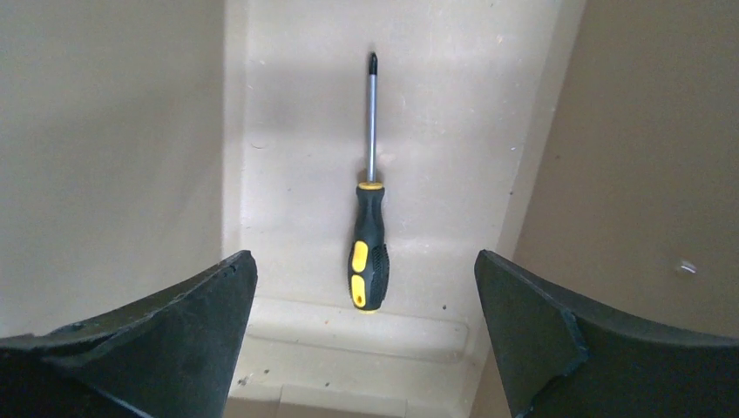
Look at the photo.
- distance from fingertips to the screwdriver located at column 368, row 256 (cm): 8.1
